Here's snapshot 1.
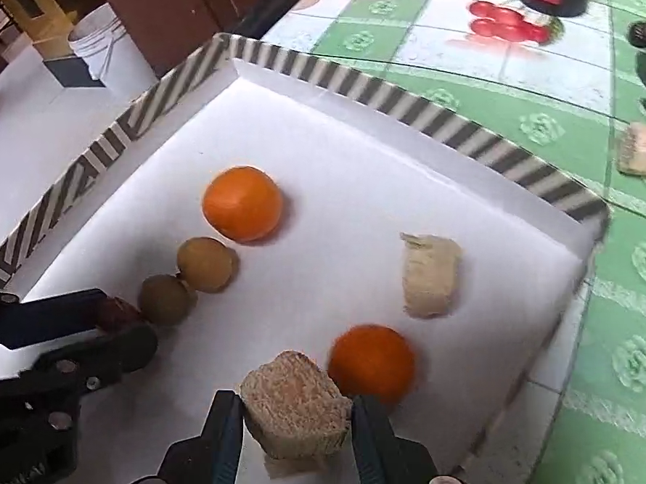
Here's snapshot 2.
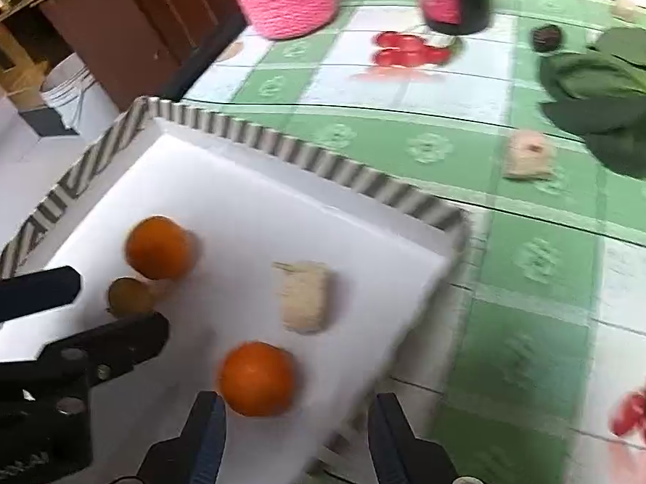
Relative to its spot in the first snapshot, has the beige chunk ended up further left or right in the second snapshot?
left

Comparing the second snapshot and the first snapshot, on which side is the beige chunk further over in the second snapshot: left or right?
left

